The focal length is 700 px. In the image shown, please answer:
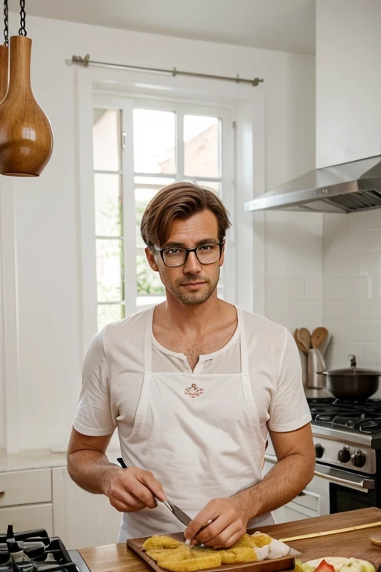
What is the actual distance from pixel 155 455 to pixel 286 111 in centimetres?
275

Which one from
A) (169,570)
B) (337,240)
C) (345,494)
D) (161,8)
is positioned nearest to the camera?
(169,570)

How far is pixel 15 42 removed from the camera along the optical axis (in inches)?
58.4

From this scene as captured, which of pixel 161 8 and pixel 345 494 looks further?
pixel 161 8

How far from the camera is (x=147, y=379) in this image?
1.91 metres

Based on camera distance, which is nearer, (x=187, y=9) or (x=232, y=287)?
(x=187, y=9)

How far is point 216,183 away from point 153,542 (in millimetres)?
2855

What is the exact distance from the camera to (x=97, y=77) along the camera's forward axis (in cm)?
359

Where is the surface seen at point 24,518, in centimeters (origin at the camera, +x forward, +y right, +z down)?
(310, -74, 103)

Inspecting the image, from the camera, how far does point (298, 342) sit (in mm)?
4031

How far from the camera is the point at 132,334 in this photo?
200 centimetres

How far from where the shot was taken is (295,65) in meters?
4.11

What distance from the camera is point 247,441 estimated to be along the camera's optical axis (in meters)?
1.87

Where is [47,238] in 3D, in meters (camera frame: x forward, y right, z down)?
(3.49, -0.72, -0.24)

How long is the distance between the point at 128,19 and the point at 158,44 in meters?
0.26

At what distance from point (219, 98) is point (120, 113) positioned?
1.89 feet

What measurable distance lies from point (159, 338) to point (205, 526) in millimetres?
621

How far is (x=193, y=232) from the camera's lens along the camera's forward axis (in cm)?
189

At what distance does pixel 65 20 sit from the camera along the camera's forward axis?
11.5ft

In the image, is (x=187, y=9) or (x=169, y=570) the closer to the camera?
(x=169, y=570)

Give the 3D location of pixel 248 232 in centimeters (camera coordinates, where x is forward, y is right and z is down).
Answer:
(401, 33, -31)

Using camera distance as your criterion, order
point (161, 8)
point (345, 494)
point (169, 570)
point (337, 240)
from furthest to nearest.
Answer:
point (337, 240)
point (161, 8)
point (345, 494)
point (169, 570)

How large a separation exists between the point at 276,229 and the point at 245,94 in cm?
79
